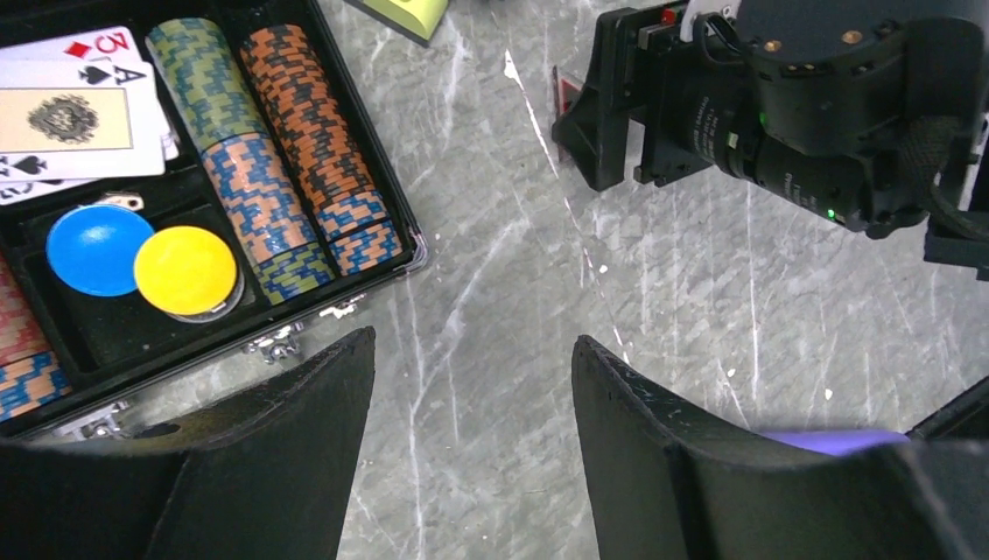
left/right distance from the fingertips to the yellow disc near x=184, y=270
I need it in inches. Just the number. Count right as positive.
-7
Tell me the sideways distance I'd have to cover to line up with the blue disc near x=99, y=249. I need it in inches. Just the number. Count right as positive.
-8
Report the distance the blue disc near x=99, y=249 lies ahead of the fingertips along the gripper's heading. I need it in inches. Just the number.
4
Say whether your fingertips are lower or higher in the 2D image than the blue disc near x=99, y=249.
lower
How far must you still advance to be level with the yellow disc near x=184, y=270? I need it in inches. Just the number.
4
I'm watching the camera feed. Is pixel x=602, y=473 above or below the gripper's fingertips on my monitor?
below
